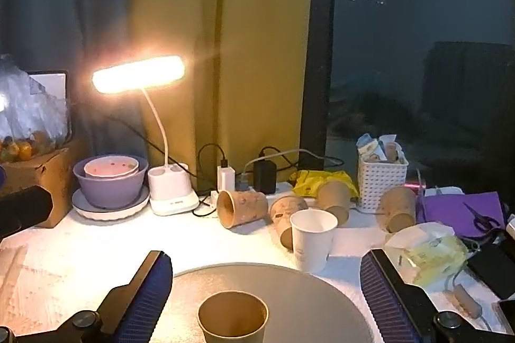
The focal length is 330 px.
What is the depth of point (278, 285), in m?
0.450
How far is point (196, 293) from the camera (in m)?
0.425
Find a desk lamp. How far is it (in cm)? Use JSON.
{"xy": [171, 194], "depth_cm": 67.4}
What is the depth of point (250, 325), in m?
0.317
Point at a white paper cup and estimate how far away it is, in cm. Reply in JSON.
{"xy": [313, 225], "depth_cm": 49.4}
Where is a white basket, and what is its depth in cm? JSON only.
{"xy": [377, 177], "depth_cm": 64.2}
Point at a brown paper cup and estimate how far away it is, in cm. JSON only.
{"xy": [233, 318], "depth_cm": 32.1}
